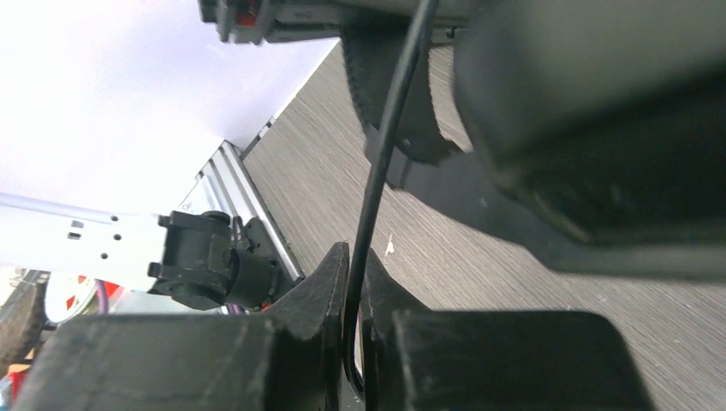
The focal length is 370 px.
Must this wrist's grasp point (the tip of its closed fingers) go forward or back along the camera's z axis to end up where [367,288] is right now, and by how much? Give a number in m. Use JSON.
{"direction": "back", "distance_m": 0.051}

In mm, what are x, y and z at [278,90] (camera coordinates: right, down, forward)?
(-138, -207, 640)

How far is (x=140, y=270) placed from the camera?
1.060ft

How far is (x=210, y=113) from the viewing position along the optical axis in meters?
0.62

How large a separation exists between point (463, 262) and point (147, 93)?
0.52 m

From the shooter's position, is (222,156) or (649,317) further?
(222,156)

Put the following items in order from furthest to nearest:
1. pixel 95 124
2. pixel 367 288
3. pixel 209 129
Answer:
pixel 209 129 → pixel 95 124 → pixel 367 288

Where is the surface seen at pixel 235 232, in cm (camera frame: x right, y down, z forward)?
(-17.2, 3.1, 51.6)

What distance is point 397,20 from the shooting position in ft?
0.42

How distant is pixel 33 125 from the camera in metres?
0.50

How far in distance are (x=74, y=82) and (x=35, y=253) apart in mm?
323

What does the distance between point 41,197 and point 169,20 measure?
1.103ft

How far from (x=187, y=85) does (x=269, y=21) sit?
0.53 metres

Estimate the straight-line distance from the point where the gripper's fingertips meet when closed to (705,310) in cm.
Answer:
23.5

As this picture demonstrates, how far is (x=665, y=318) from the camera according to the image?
0.24 metres

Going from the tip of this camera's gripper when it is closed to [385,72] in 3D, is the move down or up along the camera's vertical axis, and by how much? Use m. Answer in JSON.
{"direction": "up", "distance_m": 0.065}

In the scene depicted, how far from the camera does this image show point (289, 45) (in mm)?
608

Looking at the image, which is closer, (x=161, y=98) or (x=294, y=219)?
(x=294, y=219)

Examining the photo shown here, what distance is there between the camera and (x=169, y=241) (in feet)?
1.11

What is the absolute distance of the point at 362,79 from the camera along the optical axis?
0.412ft

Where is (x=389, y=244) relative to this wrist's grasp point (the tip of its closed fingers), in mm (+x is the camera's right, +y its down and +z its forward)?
(34, 17, 230)

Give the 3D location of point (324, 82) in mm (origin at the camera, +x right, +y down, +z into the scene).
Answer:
(-49, -188, 545)

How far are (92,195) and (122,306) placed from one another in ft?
0.69

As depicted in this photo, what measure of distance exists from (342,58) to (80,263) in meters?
0.41

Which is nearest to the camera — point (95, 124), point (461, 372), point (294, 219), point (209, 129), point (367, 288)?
point (461, 372)

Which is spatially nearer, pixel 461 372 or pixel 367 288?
pixel 461 372

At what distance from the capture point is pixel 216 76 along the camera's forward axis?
23.04 inches
